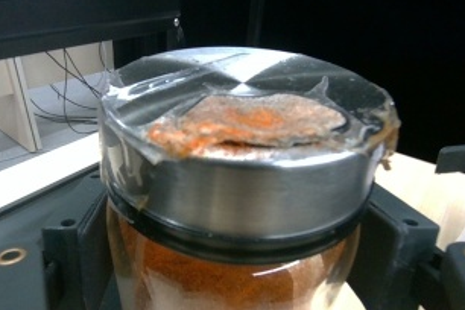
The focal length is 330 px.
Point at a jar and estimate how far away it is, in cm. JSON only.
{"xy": [249, 131], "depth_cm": 6.8}
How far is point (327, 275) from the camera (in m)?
0.078
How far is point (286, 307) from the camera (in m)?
0.077
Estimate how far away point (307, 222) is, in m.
0.067
